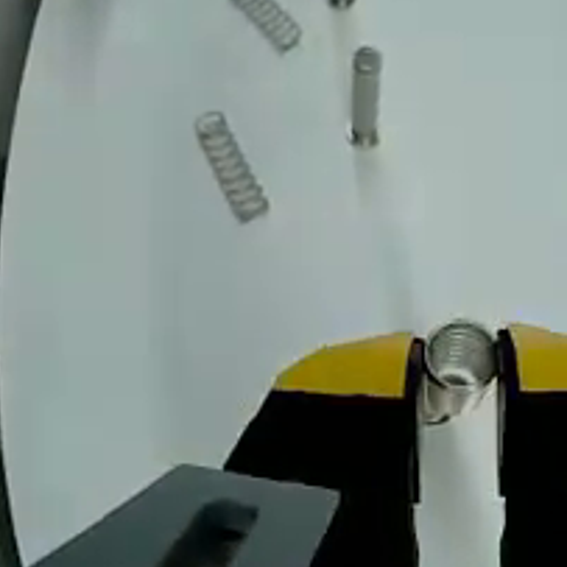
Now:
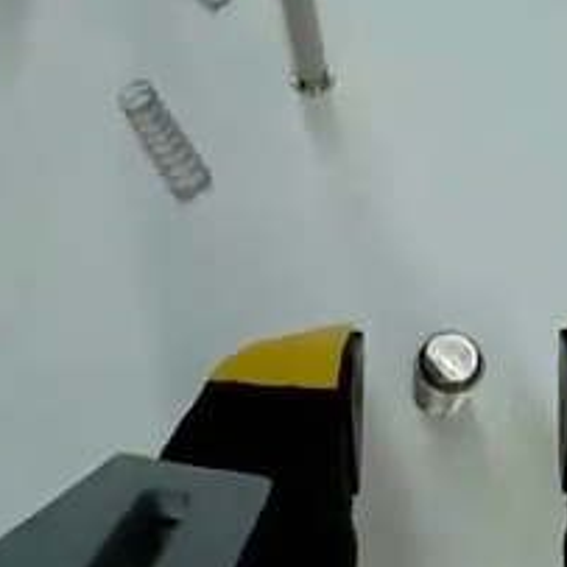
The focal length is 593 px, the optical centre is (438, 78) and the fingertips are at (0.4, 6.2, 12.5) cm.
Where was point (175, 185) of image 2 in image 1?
[238, 208]
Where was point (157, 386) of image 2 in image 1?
[206, 380]
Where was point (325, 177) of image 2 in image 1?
[368, 221]
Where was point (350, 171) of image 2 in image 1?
[390, 216]
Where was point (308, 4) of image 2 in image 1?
[372, 84]
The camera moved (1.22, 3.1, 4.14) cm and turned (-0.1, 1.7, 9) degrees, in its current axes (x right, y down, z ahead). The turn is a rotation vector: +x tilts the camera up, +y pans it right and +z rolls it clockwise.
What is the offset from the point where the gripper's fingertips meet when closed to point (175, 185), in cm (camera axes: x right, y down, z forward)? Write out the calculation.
In image 1: (238, 208)
Lens distortion: too large to triangulate
Estimated depth ≈ 20.0 cm
Right of the camera ≈ -9.6 cm
Down from the camera ≈ 3.9 cm
Offset = (right, down, depth) − fingertips = (-9.6, 3.9, 20.0) − (0.4, 6.2, 12.5) = (-10.0, -2.3, 7.5) cm
Would closing now pinch that exact spot? no
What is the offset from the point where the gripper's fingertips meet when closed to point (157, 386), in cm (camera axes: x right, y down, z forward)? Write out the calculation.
In image 1: (206, 380)
Lens distortion: too large to triangulate
Estimated depth ≈ 15.5 cm
Right of the camera ≈ -9.0 cm
Down from the camera ≈ 9.8 cm
Offset = (right, down, depth) − fingertips = (-9.0, 9.8, 15.5) − (0.4, 6.2, 12.5) = (-9.4, 3.6, 3.0) cm
Would closing now pinch that exact spot? no
